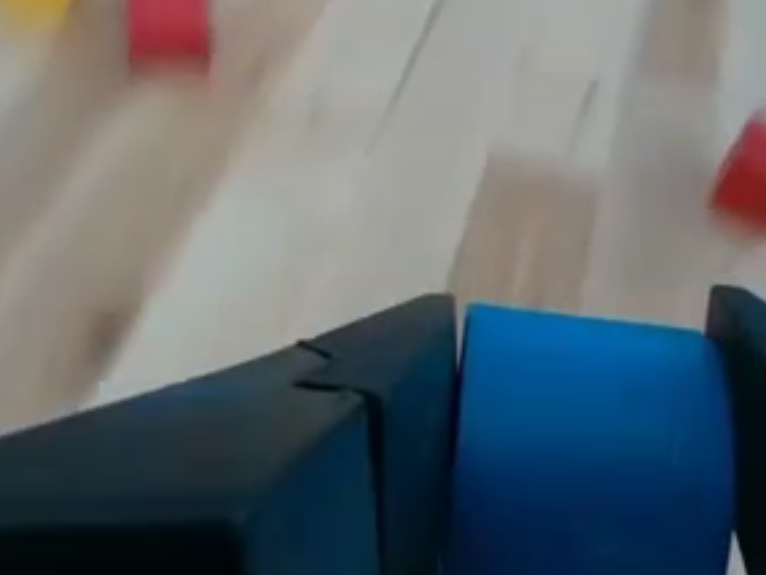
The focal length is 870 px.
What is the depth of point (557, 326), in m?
0.099
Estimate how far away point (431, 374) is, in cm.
8.4
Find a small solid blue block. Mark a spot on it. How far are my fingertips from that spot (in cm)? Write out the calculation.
Where the fingertips would meet: at (576, 338), depth ≈ 11.0 cm
Small solid blue block: at (589, 484), depth ≈ 8.6 cm
Ahead = object depth - fingertip depth = 8.6 - 11.0 = -2.4 cm
Right of the fingertips ≈ -0.1 cm
Down from the fingertips ≈ 1.1 cm
Total distance = √(ahead² + right² + down²) = √((-2.4)² + (-0.1)² + 1.1²) = 2.6 cm
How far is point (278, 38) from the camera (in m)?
0.359
